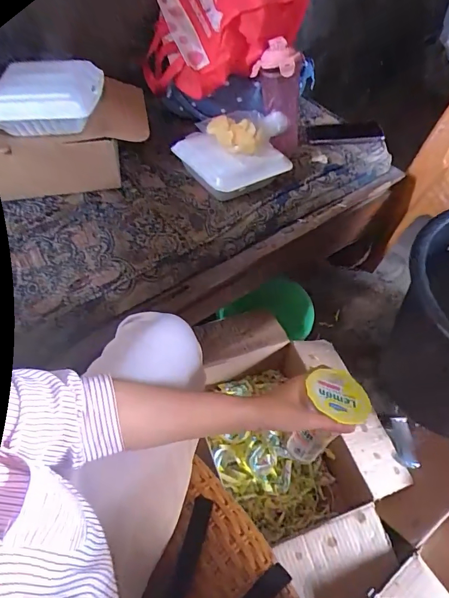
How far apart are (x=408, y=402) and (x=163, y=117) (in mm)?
907

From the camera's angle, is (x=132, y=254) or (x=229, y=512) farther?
(x=132, y=254)

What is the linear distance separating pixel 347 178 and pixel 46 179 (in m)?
0.604

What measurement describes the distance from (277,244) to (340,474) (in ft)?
1.569

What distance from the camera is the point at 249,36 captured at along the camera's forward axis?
31.72 inches

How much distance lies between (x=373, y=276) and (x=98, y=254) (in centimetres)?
78.2

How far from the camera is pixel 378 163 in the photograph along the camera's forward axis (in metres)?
0.924

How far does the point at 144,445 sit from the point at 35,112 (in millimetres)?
573

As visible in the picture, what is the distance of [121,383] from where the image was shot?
42.7 centimetres

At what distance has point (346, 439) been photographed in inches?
28.77

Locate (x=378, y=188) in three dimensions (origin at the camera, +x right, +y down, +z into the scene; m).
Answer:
(0.338, -0.241, 0.897)

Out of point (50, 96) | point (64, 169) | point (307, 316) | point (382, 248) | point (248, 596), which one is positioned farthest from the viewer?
point (382, 248)

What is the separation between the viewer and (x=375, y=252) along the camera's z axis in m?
1.121

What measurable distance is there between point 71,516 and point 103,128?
2.190 feet

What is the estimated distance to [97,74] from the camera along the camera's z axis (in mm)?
756

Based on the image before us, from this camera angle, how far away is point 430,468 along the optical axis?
0.744 metres

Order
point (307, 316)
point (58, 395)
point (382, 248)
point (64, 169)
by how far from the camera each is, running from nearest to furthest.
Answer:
point (58, 395)
point (64, 169)
point (307, 316)
point (382, 248)

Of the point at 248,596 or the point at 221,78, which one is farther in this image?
the point at 221,78

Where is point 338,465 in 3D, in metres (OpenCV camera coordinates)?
(0.229, 0.335, 0.805)

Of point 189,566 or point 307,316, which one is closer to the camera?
point 189,566

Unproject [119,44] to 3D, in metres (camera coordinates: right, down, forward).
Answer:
(-0.268, -0.648, 1.051)

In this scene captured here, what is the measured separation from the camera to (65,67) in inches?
28.80

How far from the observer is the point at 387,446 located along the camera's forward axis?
2.564 ft
